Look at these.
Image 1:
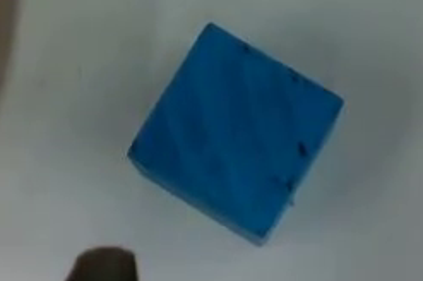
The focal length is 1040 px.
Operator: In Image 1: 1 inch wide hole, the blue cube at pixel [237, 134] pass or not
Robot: nope
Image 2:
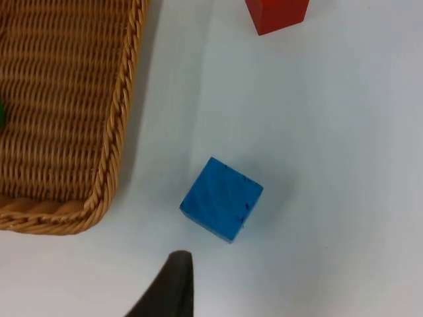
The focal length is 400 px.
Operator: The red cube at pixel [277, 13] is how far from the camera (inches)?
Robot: 14.9 inches
